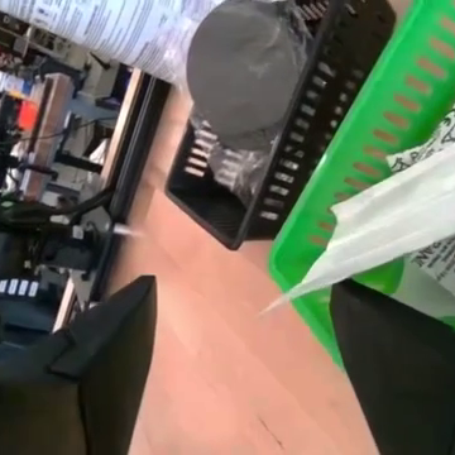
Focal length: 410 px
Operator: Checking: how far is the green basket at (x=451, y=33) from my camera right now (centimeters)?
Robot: 14.8 cm.
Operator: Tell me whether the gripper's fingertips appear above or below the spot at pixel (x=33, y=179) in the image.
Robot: Below.
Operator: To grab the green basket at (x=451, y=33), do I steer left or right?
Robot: Right.
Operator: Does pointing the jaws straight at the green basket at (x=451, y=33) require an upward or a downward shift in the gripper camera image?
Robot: Up.
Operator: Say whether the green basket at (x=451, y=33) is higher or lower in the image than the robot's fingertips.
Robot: Higher.
